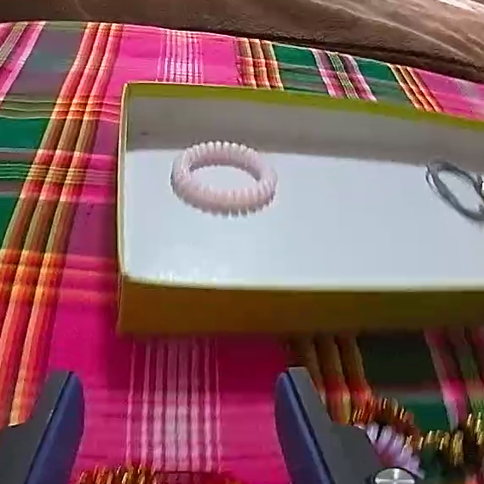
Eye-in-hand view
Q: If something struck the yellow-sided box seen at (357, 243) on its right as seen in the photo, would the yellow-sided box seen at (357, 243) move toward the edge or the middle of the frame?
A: the middle
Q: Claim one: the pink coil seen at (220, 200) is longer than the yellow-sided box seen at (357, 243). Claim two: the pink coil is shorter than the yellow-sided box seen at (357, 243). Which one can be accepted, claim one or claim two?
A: claim two
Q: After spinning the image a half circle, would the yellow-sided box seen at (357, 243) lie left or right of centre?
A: left
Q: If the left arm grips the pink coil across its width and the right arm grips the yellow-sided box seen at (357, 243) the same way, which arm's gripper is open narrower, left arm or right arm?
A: left arm
